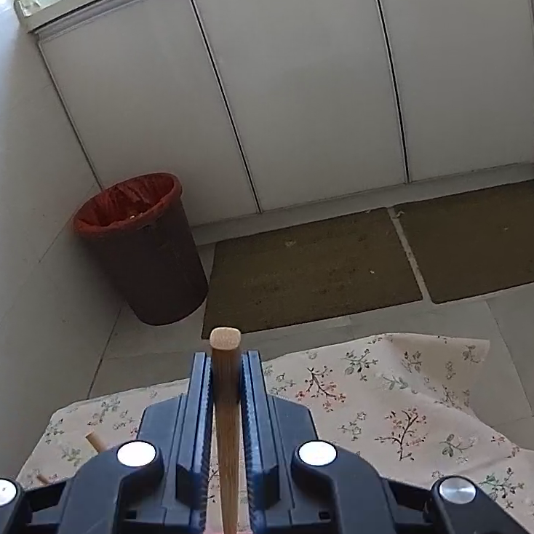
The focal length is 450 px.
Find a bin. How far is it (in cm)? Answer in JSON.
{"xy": [135, 231], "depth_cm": 91.8}
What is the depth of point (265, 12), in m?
0.883
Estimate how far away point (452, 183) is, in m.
1.106
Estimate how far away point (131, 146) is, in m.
1.112
